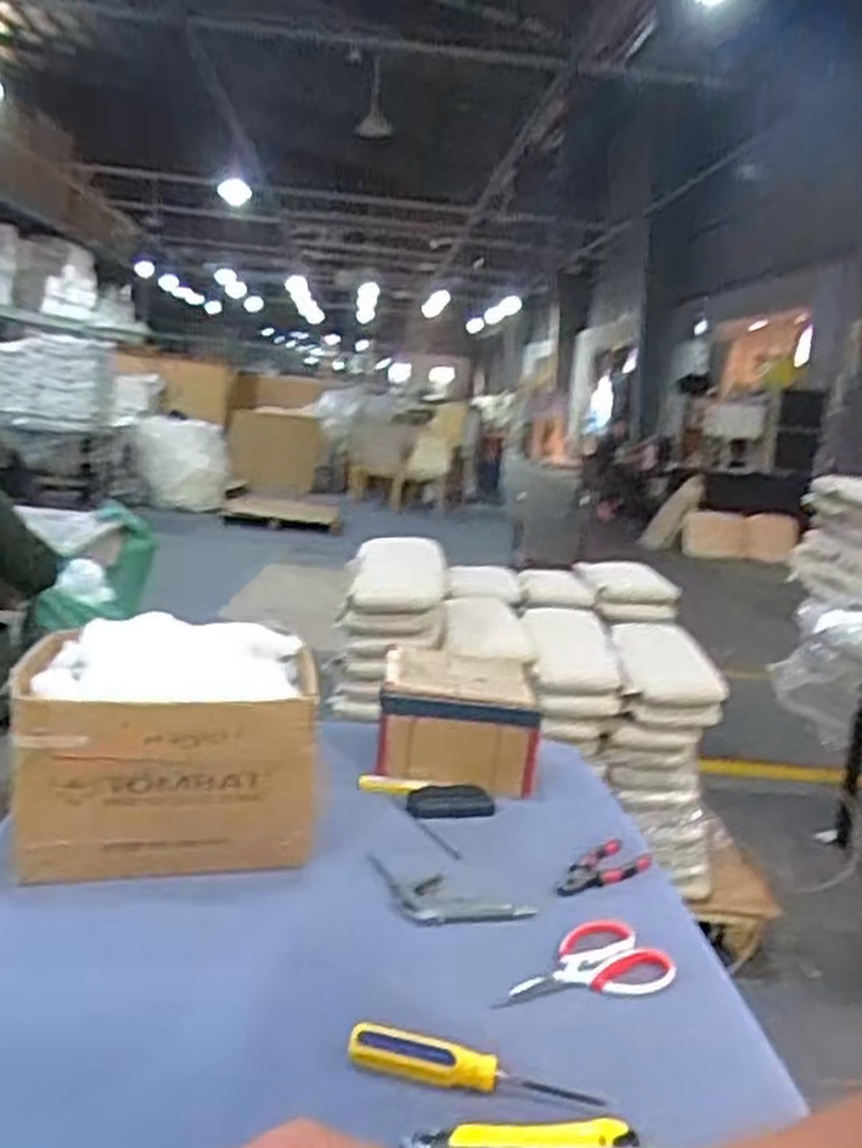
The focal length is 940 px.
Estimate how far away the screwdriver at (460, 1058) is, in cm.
71.3
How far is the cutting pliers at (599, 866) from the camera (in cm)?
105.7
